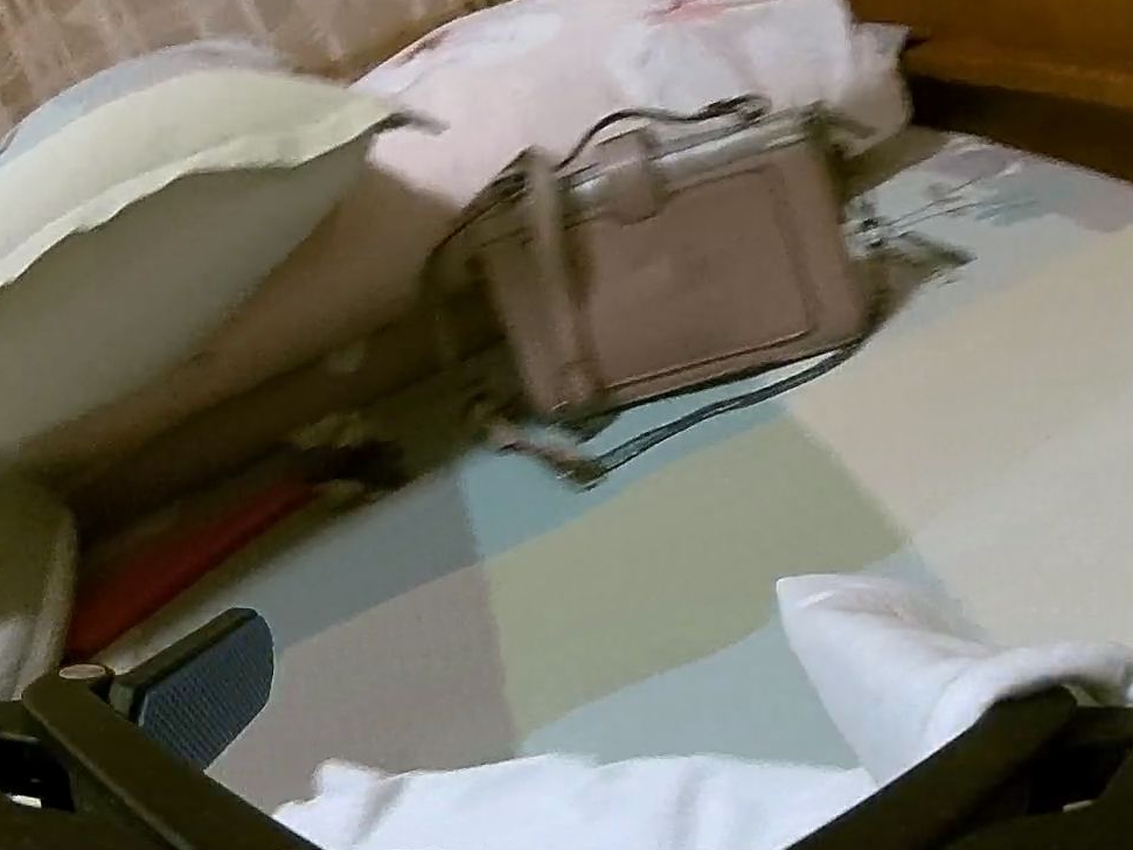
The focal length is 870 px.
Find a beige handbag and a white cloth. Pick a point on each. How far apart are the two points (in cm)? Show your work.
Beige handbag: pixel (683, 253), depth: about 45.2 cm
White cloth: pixel (904, 681), depth: about 10.3 cm
Difference across the image: about 12.4 cm
Depth difference = 45.2 - 10.3 = 34.9 cm
Straight-line distance = sqrt(difference across the image^2 + depth difference^2) = sqrt(12.4^2 + 34.9^2) = 37.0 cm
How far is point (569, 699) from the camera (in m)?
0.319
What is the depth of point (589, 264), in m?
0.466
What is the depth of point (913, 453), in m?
0.355
